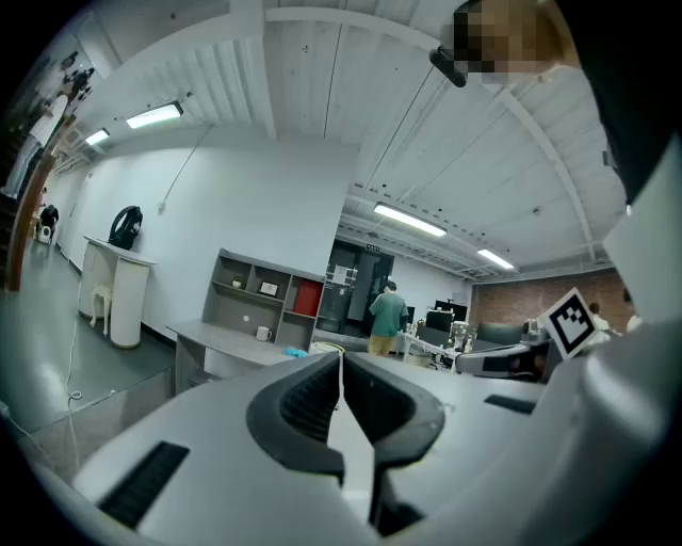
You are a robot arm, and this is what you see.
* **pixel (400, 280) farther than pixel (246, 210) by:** 9.9 feet
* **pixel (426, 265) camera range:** 14.8 feet
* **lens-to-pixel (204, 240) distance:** 4.0 feet
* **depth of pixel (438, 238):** 10.5 feet
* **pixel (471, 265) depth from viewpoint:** 11.8 feet
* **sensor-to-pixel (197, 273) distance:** 3.8 feet
